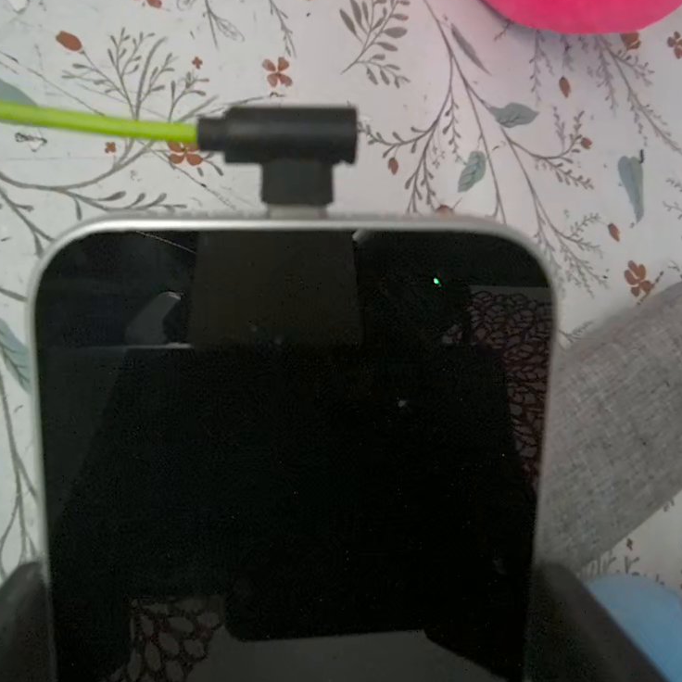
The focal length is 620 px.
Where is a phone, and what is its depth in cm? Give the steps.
Pixel: (290, 382)
Edge pixels: (41, 518), (533, 516)
Apparent span = √((533 − 41)² + (518 − 516)²) = 492 px
Physical span ≈ 7.5 cm
Distance = focal length × physical span ÷ apparent span = 620 × 7.5 ÷ 492 = 9.5 cm
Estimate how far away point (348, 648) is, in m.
0.097
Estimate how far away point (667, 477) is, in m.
0.254
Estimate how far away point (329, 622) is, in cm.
9.6
